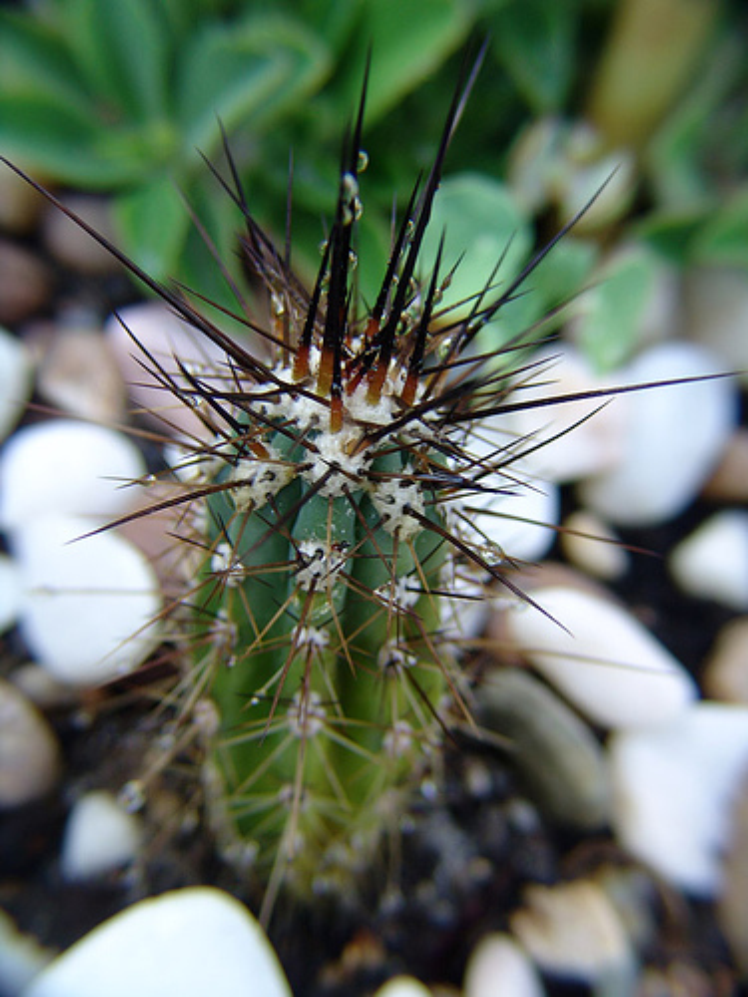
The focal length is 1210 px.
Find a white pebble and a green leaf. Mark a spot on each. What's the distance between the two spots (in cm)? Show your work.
White pebble: at (599, 659), depth ≈ 24.6 cm
Green leaf: at (246, 76), depth ≈ 26.6 cm
Difference in the image plane ≈ 14.5 cm
Depth difference = 26.6 - 24.6 = 2.0 cm
Total distance = √(difference in the image plane² + depth difference²) = √(14.5² + 2.0²) = 14.6 cm
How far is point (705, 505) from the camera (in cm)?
30.3
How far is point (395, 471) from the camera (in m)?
0.180
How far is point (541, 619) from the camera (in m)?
0.247
